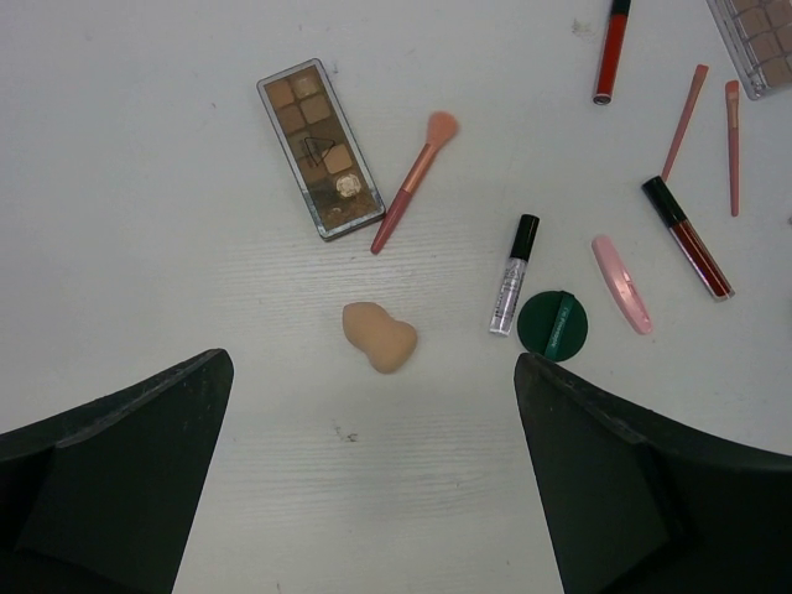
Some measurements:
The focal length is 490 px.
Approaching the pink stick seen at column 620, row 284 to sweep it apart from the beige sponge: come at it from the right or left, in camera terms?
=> left
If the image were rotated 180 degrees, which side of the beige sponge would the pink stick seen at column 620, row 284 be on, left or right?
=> left
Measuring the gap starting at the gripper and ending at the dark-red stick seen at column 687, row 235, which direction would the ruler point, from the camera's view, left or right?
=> right
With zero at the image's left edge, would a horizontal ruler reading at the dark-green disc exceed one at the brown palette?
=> yes
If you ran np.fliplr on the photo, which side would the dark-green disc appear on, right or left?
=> left
